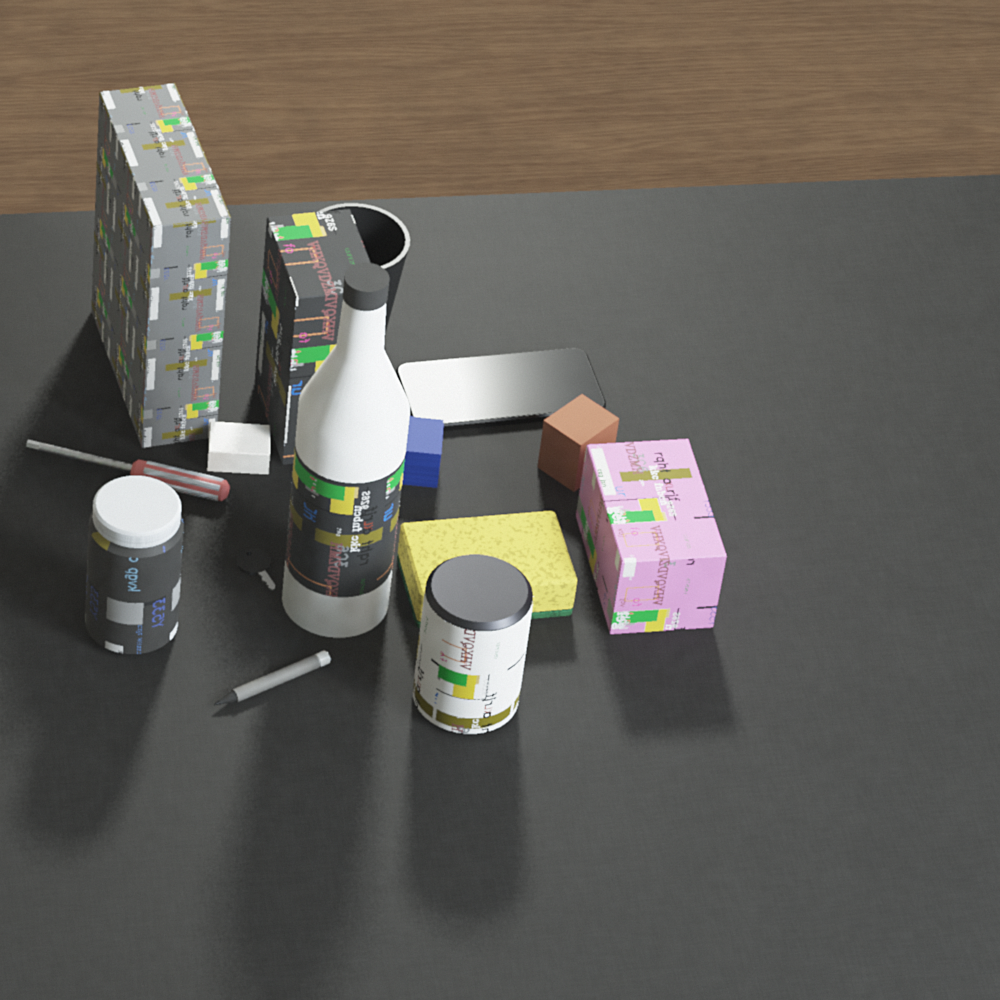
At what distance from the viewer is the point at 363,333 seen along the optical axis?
2.62 m

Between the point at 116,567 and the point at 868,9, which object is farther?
the point at 868,9

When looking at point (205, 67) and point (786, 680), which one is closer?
point (786, 680)

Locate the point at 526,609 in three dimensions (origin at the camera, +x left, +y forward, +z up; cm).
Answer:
(-1.8, 267.4, -7.4)

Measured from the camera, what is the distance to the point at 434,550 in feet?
9.22

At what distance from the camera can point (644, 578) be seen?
2.78 meters

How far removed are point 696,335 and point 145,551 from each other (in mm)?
572

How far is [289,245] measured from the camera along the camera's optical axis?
284.4 cm

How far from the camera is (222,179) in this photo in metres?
4.51

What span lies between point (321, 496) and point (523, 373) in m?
0.34

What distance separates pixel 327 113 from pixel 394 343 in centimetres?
163.1

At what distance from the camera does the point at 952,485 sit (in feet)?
9.74

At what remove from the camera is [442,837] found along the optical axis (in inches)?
104.74

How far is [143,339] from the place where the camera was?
2.85 meters

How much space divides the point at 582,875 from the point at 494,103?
2.14 metres

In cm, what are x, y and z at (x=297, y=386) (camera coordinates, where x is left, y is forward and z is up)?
(14.7, 286.2, 8.2)
